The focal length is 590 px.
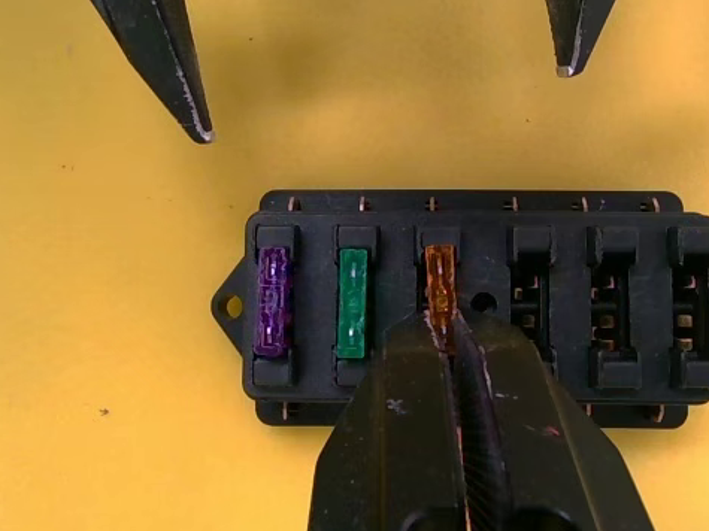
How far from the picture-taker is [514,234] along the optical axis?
10.3cm

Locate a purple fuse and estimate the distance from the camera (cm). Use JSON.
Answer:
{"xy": [273, 303], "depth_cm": 10.2}

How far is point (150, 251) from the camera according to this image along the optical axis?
0.134 meters

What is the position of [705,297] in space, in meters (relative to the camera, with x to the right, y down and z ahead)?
(0.064, 0.006, 0.101)

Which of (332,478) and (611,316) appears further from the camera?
(611,316)

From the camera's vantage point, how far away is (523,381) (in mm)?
72

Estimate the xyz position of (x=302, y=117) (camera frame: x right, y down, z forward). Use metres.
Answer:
(-0.012, -0.035, 0.138)

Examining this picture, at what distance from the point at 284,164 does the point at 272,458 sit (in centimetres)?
6.6

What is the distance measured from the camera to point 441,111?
0.136 metres

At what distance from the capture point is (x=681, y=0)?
0.450 ft

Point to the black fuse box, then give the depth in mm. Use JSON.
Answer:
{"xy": [615, 370], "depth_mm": 97}

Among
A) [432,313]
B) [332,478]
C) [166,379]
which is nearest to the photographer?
[332,478]

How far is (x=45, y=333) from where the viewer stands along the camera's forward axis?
132mm

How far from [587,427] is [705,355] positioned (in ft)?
0.162

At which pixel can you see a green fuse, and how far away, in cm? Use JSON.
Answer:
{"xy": [353, 303], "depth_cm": 10.2}

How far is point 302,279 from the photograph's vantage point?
107 millimetres

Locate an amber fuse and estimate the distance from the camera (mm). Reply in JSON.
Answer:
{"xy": [438, 269], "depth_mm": 103}

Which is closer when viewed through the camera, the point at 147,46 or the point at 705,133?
the point at 147,46

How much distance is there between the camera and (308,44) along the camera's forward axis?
140mm

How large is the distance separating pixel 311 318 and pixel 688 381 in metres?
0.067
